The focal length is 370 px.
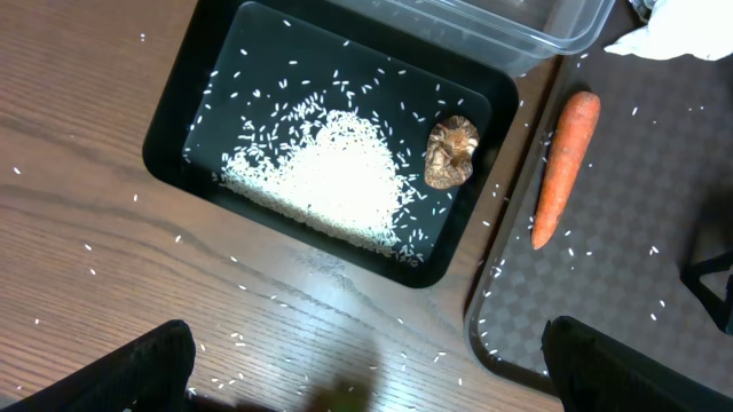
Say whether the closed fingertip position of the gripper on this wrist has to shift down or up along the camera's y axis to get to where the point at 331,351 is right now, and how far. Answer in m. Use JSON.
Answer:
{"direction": "down", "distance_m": 0.102}

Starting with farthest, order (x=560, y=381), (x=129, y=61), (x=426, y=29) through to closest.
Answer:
(x=129, y=61), (x=426, y=29), (x=560, y=381)

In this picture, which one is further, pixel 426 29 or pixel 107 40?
pixel 107 40

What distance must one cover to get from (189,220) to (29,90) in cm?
19.9

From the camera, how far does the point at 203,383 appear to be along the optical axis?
35.4 centimetres

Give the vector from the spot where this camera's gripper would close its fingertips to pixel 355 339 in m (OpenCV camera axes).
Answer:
(-0.012, 0.089, 0.249)

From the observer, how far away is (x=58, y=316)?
0.358 metres

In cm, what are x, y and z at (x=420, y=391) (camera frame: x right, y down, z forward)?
(4.8, 17.2, 34.3)

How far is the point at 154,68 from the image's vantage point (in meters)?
0.344

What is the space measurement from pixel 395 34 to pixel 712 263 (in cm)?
30.9

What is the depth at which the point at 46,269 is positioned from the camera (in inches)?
14.07

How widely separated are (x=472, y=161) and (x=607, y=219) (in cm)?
13.1

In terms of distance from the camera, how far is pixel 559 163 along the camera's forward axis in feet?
1.021

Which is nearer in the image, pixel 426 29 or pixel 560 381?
pixel 560 381

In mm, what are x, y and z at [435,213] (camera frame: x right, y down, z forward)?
(60, 6, 334)

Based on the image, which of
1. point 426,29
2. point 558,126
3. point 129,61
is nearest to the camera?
point 426,29

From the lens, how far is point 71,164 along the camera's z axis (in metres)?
0.352

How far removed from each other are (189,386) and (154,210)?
17.2 centimetres

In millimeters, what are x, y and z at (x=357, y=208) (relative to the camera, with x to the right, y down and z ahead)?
(-10, 2, 337)

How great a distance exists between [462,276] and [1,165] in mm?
451

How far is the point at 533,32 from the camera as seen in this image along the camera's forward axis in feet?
0.769

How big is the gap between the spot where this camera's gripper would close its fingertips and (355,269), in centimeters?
24.8

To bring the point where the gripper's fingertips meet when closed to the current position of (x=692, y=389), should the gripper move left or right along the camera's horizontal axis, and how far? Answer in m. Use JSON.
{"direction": "right", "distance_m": 0.053}

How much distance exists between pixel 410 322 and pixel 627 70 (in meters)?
0.293

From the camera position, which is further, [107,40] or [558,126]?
[107,40]

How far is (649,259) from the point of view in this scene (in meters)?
0.325

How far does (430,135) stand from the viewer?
33.2 cm
